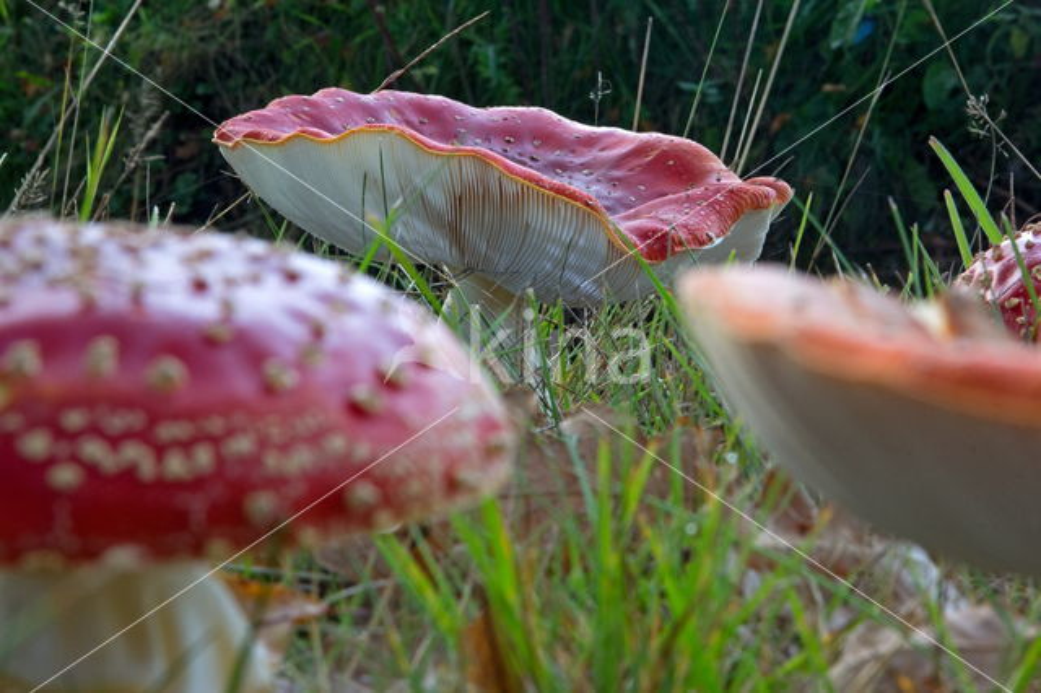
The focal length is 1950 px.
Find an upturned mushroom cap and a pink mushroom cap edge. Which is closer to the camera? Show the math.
Upturned mushroom cap: pixel (503, 191), depth ≈ 47.0 cm
Pink mushroom cap edge: pixel (540, 156), depth ≈ 53.0 cm
Compare the depths: 47.0 < 53.0
Answer: upturned mushroom cap
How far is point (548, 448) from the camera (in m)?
0.36
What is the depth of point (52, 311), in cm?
28.1
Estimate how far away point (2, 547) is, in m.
0.27
